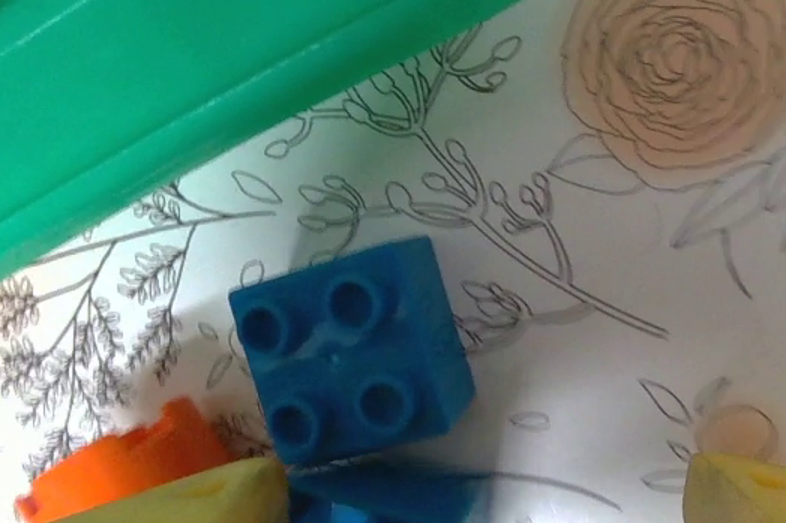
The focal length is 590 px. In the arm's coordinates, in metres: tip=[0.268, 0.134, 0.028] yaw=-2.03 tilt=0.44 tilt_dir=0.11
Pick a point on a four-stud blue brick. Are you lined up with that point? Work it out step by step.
Four-stud blue brick: pixel (353, 352)
Spot straight below the gripper: (509, 445)
Offset right in the image ≈ -0.020 m
Offset up in the image ≈ 0.021 m
Image right, in the arm's axes = (cos(yaw), sin(yaw)) = (cos(-2.03), sin(-2.03)) = (-0.443, -0.896)
Image up, in the arm's axes = (-sin(yaw), cos(yaw)) = (0.896, -0.443)
Move = offset right × image right + offset up × image up = -0.020 × (-0.443, -0.896) + 0.021 × (0.896, -0.443) = (0.028, 0.009) m
Target = tip + move = (0.268, 0.134) + (0.028, 0.009) = (0.296, 0.143) m
Length of the move = √(0.028² + 0.009²) = 0.029 m
Lined up (within 0.02 m)? 0.029 ≥ 0.02, so no
